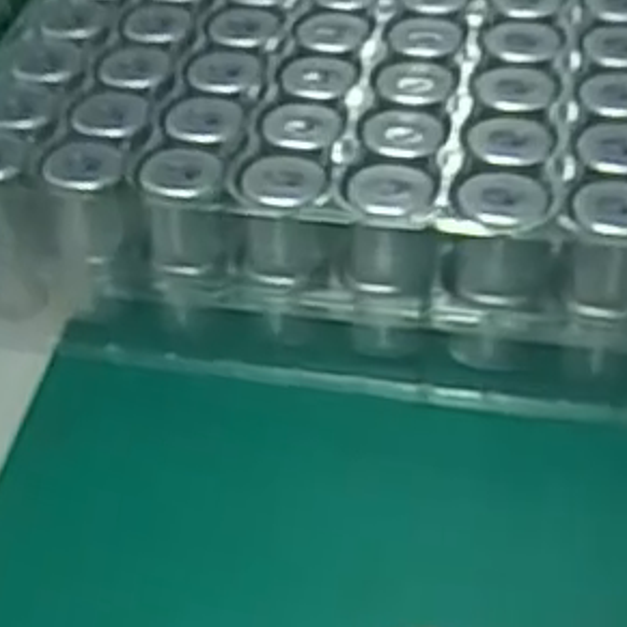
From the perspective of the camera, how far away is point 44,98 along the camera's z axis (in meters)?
0.53

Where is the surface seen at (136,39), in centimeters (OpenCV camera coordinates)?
(-7.9, -12.3, 56.5)

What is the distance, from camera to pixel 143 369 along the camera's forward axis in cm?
51.5

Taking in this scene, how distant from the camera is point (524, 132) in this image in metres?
0.49

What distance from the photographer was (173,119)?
51.3cm

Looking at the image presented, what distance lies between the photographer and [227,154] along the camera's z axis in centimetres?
49.8

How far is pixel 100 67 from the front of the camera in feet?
1.79

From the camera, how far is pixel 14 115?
0.52 metres

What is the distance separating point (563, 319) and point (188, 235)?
0.14 metres

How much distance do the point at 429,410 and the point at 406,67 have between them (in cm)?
14.6

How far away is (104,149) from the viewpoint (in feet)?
1.65

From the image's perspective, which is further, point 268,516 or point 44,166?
point 268,516

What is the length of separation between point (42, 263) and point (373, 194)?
0.467ft

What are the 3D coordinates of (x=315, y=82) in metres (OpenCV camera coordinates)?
(0.001, -0.095, 0.527)

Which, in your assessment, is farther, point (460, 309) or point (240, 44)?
point (240, 44)

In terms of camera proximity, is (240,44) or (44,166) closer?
(44,166)

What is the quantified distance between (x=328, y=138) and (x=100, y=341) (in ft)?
0.41

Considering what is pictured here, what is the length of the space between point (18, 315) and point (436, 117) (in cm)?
19.0

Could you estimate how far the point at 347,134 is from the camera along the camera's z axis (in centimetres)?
49.0

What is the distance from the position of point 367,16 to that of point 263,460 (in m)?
0.20

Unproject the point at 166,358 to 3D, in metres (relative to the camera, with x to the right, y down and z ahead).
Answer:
(-0.058, 0.018, 0.512)
